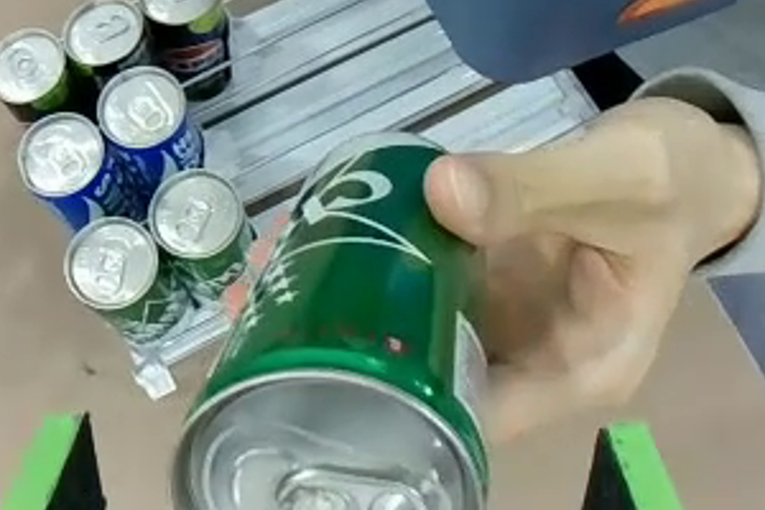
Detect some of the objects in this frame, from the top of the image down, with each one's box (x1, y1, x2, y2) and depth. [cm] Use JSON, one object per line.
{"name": "blue soda can", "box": [97, 66, 204, 196], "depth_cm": 51.8}
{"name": "blue soda can", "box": [18, 112, 150, 229], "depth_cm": 50.9}

